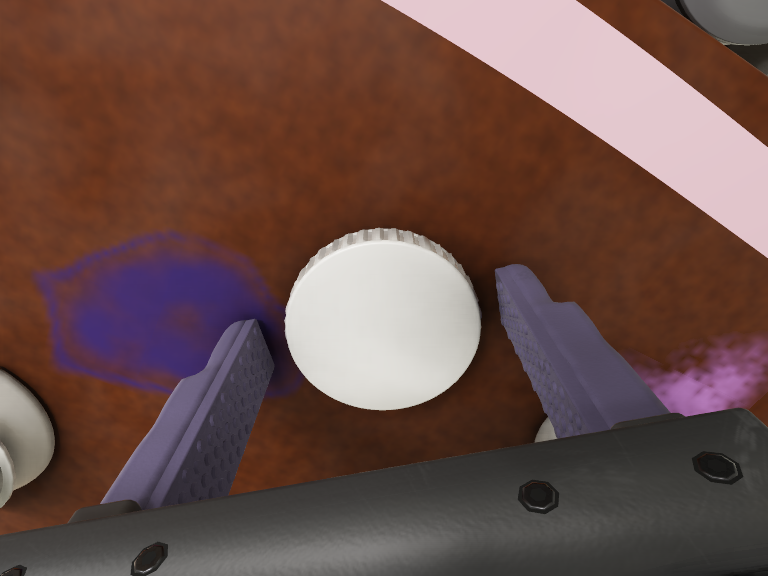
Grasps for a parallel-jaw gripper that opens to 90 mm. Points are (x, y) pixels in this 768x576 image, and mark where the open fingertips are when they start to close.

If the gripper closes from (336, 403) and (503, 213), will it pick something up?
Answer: No

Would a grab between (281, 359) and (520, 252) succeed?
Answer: No

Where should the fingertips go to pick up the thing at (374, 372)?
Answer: [[300, 210], [472, 389]]

